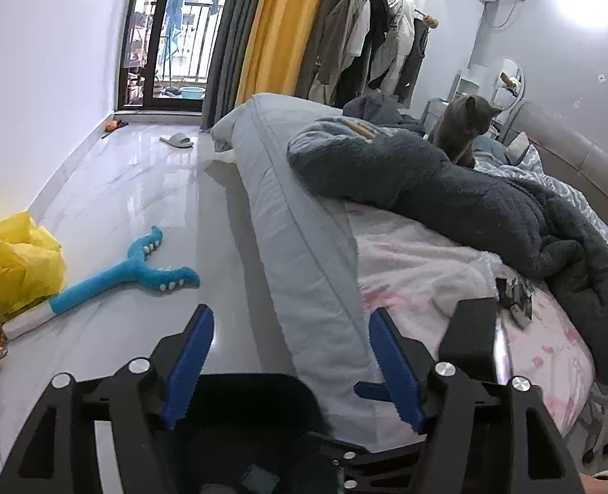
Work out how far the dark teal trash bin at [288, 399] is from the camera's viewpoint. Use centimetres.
Approx. 39.1 centimetres

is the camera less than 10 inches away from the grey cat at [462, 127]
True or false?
False

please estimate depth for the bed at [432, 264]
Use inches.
Approx. 15.0 inches

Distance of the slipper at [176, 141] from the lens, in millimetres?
Approx. 1510 millimetres

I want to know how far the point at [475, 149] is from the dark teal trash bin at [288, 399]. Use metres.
Approx. 1.601 metres

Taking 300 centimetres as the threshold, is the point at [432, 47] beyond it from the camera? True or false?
False

